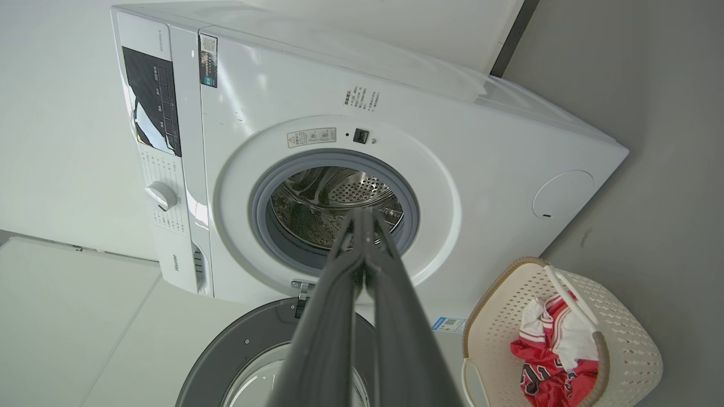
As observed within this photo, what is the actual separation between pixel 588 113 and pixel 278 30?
0.655m

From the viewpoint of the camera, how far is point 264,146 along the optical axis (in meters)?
0.462

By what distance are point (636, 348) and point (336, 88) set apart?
21.27 inches

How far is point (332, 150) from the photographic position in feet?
1.566

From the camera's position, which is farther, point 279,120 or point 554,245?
point 554,245

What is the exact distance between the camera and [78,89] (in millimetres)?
922

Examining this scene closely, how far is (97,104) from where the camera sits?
95.5 centimetres

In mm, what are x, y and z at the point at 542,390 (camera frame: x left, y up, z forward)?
(-355, -369, 520)

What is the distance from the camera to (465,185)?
0.491 m

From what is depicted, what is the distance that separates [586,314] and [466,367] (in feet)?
0.967

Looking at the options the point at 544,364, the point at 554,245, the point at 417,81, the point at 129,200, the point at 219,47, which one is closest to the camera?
the point at 219,47

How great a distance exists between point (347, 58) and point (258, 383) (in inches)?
24.35

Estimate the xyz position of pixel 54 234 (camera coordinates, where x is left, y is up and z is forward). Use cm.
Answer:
(149.6, -17.2, 131.7)

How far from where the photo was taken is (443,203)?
1.751 ft

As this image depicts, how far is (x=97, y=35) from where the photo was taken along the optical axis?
825mm

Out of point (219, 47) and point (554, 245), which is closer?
point (219, 47)

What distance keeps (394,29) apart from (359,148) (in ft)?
1.978

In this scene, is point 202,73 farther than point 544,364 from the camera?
No

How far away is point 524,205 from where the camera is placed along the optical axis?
52.0 centimetres

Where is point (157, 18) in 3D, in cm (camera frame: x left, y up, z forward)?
(25.8, 23.3, 35.0)

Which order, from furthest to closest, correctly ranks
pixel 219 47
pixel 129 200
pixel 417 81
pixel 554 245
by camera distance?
pixel 129 200 > pixel 554 245 > pixel 417 81 > pixel 219 47

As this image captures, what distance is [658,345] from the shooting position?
1.271ft

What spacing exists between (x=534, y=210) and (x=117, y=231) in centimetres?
168.5
